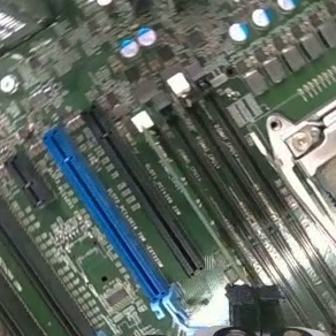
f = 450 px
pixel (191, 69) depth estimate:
19.1 centimeters.
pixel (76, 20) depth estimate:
21.2 centimeters.
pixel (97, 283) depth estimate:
22.4 centimeters.
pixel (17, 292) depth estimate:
22.7 centimeters.
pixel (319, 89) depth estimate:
20.5 centimeters.
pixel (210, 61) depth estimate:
20.8 centimeters.
